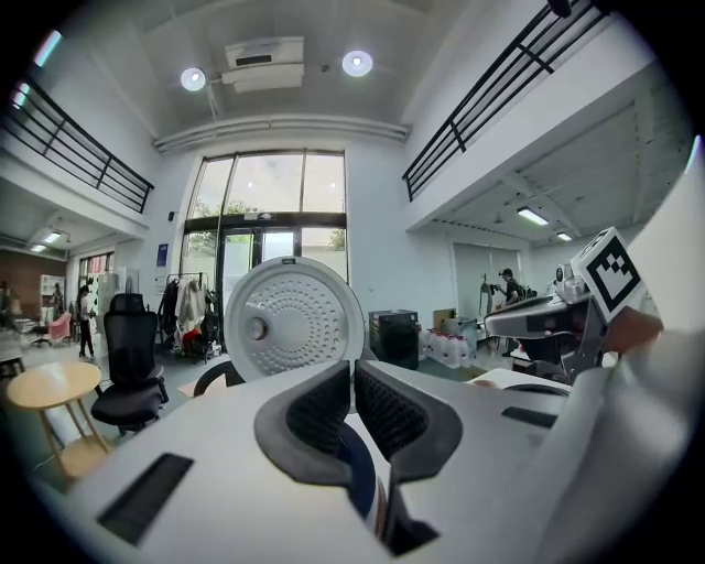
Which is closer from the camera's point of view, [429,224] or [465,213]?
[465,213]

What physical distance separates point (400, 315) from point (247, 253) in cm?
327.5

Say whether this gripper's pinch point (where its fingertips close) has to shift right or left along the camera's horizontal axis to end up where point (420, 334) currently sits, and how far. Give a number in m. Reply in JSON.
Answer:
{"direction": "right", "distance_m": 1.244}

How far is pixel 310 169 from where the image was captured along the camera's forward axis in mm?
3595

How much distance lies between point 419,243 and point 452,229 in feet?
3.826

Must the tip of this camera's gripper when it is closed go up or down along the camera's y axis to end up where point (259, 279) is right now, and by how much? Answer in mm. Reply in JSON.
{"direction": "up", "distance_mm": 55}

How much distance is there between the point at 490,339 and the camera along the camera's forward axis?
3.635 meters

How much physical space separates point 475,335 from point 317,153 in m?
5.680

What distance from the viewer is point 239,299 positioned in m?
0.303

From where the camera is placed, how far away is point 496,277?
4.147 m

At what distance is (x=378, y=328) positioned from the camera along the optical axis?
2.363 m

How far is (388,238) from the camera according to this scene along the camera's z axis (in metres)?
3.506

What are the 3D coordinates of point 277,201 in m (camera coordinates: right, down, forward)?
(-1.688, -1.786, 3.396)

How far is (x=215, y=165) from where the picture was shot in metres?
3.165

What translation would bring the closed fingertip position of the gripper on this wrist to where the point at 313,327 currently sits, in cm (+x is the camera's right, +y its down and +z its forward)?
(-7.9, 3.4, 18.7)

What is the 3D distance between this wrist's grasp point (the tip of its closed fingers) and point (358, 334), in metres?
0.186

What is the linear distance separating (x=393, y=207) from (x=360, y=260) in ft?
4.886

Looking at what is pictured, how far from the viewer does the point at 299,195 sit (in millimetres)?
3492

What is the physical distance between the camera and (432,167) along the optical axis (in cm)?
274.2

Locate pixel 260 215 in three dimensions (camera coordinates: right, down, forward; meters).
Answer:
(-2.004, -1.422, 3.282)

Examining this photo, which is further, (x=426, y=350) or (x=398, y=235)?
(x=398, y=235)

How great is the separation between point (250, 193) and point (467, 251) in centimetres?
566.8

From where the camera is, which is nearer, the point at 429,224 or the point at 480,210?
the point at 480,210

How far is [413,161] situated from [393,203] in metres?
1.061

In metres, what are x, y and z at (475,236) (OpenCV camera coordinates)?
(3.445, -1.226, 3.994)
